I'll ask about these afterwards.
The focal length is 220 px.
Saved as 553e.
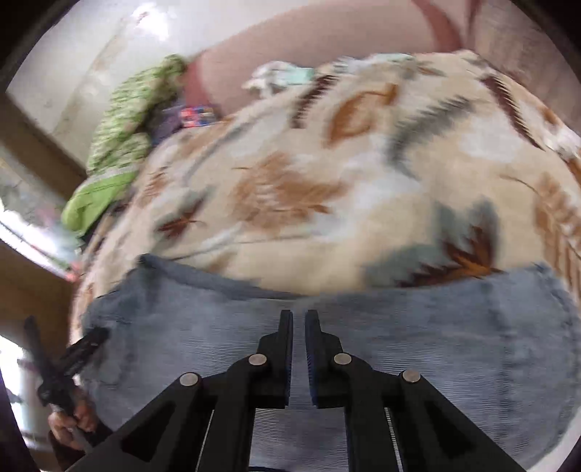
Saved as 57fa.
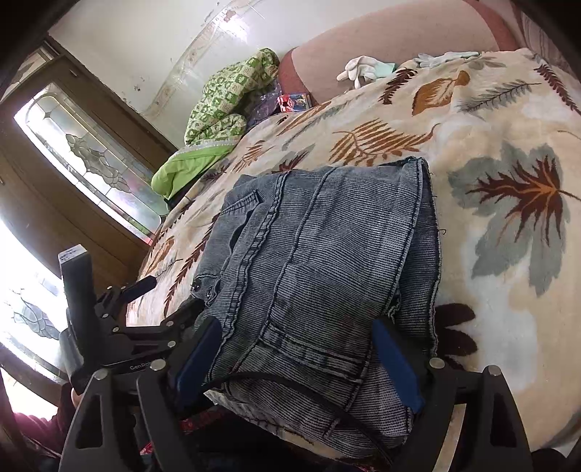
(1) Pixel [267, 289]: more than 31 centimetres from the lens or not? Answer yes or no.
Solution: no
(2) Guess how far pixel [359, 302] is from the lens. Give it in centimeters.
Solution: 11.1 centimetres
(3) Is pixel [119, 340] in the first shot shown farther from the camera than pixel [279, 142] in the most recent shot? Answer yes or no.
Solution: no
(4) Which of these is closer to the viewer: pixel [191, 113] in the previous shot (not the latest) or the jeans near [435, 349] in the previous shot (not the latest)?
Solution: the jeans near [435, 349] in the previous shot (not the latest)
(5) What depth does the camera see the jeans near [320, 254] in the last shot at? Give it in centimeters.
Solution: 13.3 centimetres
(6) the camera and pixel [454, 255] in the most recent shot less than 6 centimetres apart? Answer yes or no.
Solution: no
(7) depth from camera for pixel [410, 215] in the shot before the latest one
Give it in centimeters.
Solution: 14.8 centimetres
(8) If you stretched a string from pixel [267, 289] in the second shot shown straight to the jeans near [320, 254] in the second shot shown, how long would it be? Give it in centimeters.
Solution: 4.0 centimetres
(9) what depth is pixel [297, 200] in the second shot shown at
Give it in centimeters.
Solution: 16.1 centimetres
